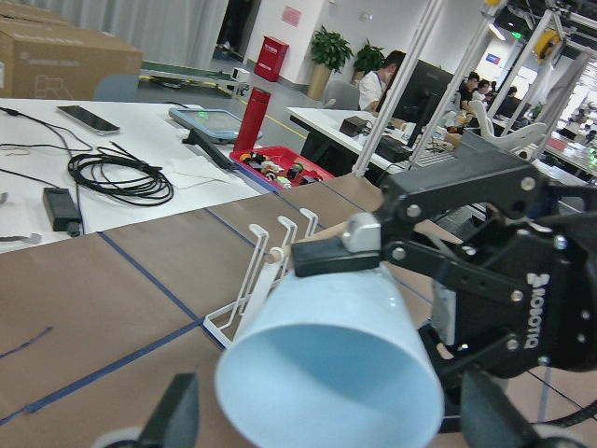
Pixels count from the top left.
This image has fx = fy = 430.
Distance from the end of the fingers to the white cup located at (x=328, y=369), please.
3.8 cm

